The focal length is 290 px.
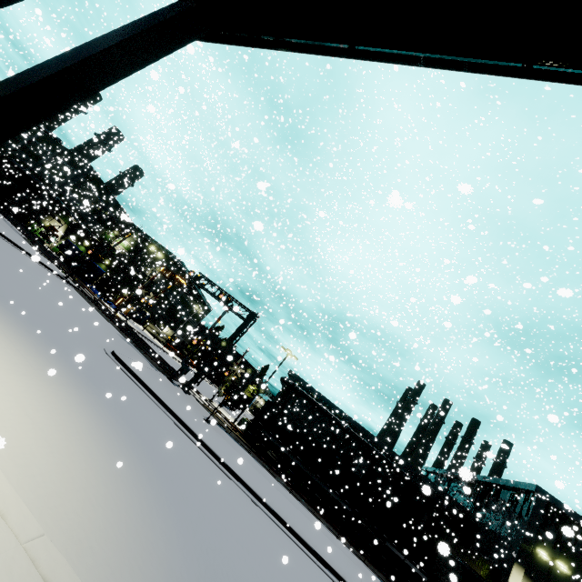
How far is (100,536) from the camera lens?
14.9 ft

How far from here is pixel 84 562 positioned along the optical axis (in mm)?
3924

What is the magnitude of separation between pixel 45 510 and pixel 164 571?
7.36 feet

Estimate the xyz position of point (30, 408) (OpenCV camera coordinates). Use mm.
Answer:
(-5400, 2441, 6031)

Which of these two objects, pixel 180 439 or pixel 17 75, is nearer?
pixel 17 75

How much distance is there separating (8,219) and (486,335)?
162 feet

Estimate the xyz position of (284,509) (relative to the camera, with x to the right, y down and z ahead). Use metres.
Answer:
(-0.34, 10.88, 14.48)

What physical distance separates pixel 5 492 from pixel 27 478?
3.72ft

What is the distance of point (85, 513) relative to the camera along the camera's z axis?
15.4 feet

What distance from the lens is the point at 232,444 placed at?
21.2m

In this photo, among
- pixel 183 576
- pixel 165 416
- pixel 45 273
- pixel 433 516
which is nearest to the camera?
pixel 183 576

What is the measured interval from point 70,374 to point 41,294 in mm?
9909

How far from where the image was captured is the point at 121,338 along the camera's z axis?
24.9 meters

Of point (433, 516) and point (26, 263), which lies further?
point (433, 516)

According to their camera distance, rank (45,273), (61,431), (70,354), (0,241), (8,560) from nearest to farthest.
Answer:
(8,560)
(61,431)
(70,354)
(0,241)
(45,273)

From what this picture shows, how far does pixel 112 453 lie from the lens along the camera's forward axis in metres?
7.02

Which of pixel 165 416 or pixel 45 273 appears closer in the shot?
pixel 165 416

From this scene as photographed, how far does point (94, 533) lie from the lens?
4.49 meters

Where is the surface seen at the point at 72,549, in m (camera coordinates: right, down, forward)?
(-2.97, 3.51, 3.95)

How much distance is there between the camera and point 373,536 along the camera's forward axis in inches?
944

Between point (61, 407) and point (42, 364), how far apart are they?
2.19 m

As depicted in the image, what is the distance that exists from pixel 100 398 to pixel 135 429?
1.51m

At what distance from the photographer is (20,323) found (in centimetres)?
985
